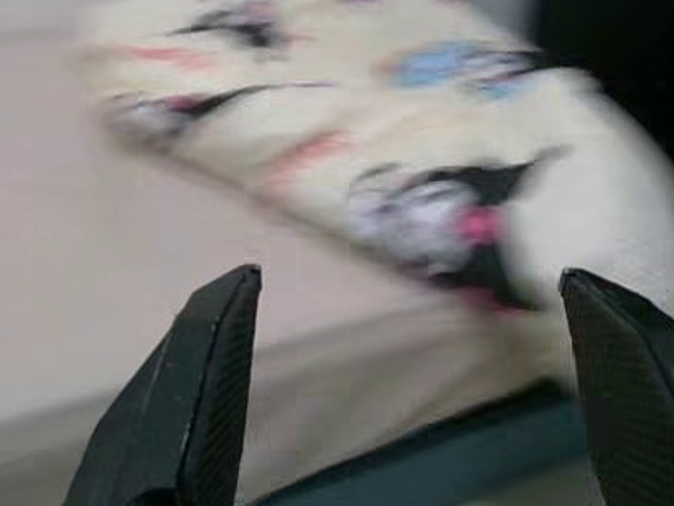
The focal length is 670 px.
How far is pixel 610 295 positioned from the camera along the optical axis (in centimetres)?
9.7

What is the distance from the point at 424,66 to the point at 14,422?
0.655 metres

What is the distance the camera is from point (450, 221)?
603 millimetres

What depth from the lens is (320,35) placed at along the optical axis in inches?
39.30

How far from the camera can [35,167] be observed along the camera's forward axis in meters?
0.813

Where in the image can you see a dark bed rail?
[399,485]

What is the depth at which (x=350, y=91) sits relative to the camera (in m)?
0.763

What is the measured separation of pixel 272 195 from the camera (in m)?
0.707

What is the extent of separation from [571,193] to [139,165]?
497mm

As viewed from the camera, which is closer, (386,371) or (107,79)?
(386,371)

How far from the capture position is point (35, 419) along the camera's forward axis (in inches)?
21.54

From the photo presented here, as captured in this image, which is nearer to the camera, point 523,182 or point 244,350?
point 244,350

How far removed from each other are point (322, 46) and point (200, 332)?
0.937 m

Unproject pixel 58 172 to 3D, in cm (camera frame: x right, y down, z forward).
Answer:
(-33.2, -9.7, 80.4)

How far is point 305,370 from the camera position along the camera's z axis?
0.595m

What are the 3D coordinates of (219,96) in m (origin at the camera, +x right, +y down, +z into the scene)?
(-0.132, -0.176, 0.751)

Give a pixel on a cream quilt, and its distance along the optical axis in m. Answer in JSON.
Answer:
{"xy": [383, 147], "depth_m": 0.686}

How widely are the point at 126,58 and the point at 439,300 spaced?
0.565 metres
